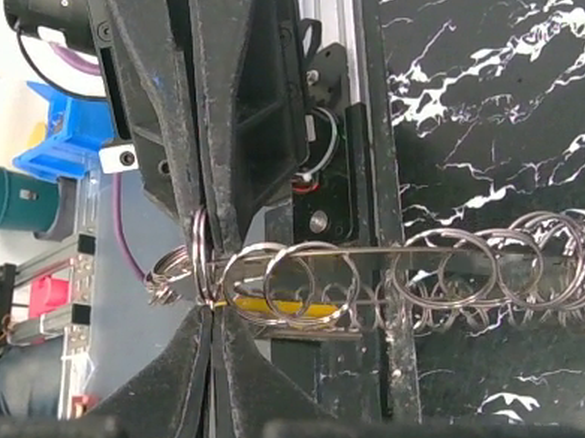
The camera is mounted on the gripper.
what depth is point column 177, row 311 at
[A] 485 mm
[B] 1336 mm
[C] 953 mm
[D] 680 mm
[D] 680 mm
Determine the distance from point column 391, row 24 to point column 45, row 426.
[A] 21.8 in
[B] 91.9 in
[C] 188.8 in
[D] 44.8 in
[A] 21.8 in
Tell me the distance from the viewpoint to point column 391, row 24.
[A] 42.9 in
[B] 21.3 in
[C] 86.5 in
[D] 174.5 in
[B] 21.3 in
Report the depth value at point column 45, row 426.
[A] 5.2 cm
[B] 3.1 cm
[B] 3.1 cm
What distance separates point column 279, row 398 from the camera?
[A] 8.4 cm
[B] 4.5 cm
[A] 8.4 cm
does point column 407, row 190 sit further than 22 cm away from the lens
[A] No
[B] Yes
[B] Yes
